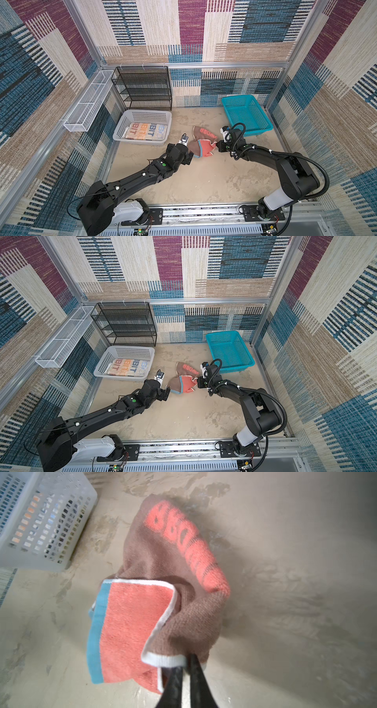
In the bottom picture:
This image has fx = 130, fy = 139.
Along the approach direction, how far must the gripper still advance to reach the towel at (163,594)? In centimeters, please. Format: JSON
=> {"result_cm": 6.0}
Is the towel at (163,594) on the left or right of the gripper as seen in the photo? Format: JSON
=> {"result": "left"}
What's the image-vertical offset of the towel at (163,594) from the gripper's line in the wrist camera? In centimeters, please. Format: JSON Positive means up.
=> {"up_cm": 2.0}
